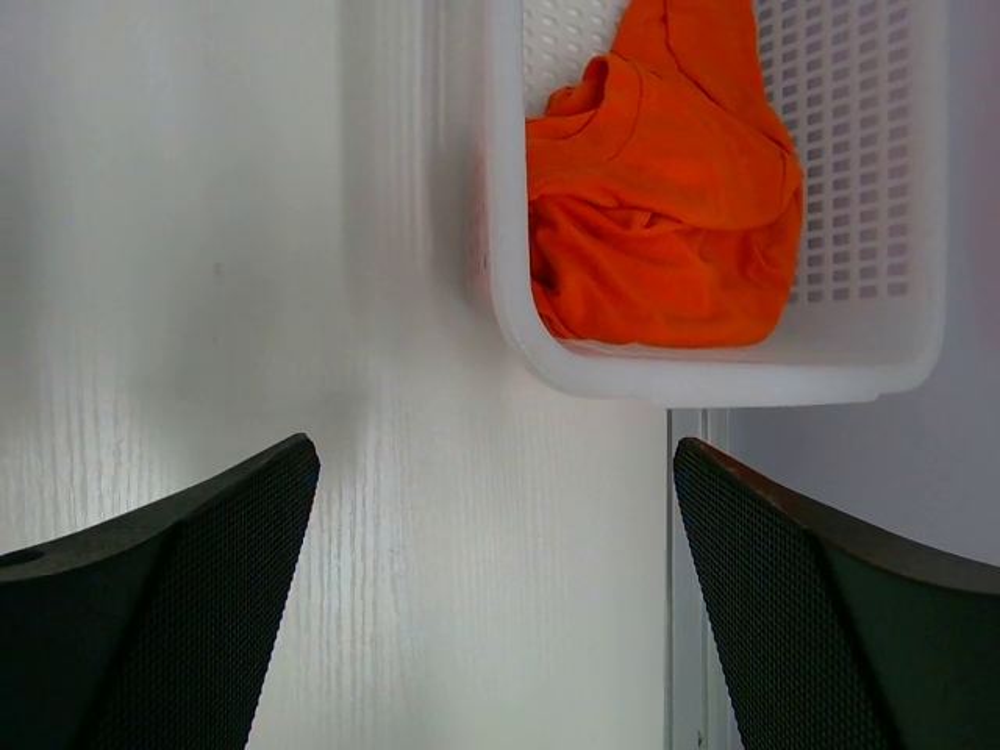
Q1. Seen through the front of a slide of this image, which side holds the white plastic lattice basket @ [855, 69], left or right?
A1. right

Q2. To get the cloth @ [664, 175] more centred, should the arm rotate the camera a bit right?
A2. yes

